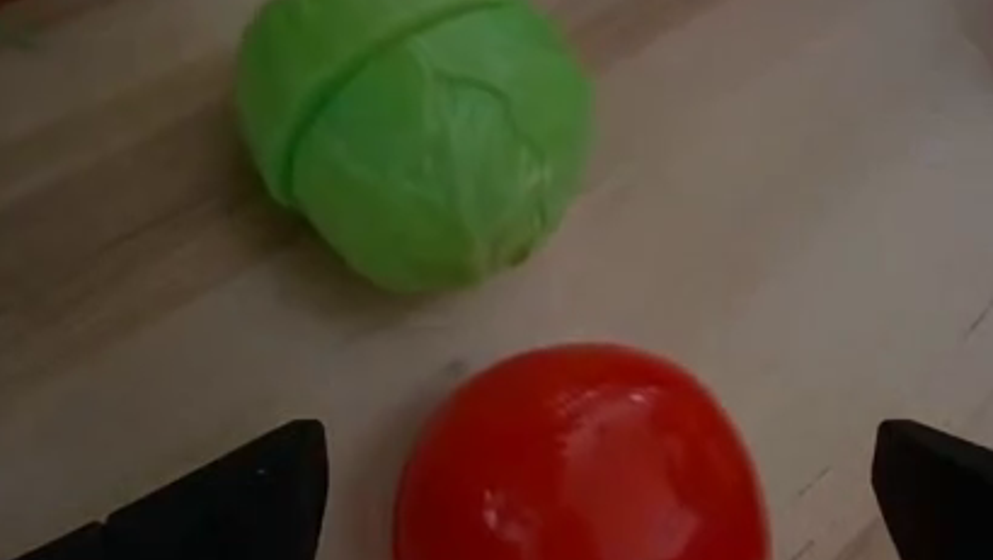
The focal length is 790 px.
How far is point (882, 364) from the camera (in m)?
0.176
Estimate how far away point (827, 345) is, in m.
0.171
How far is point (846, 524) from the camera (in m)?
0.164
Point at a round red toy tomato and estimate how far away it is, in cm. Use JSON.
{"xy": [582, 532], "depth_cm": 9.7}
